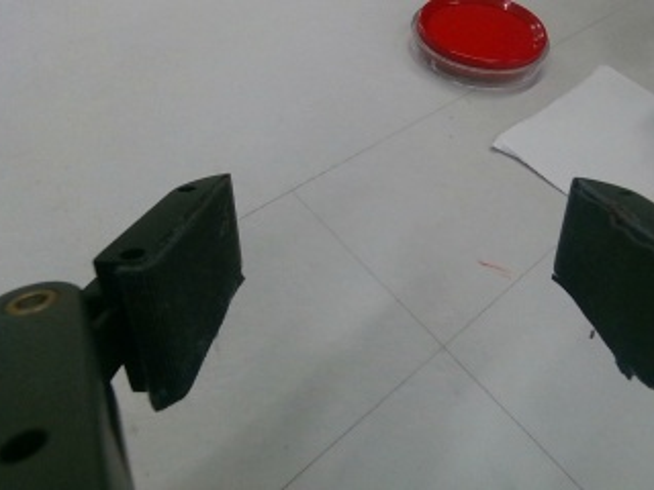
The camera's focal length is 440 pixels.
In terms of distance from the camera, does the surface at (199, 203) exceed the surface at (628, 243)? Write 1 for yes and 0 for no.

1

In terms of distance from the camera, does the surface at (548, 248) exceed the surface at (577, 344)? Write 1 for yes and 0 for no.

1

In terms of distance from the camera, does the surface at (538, 227) exceed the surface at (642, 50)? Write 1 for yes and 0 for no.

0

What's the range from the camera to the surface at (469, 219)?

approx. 18.3 cm

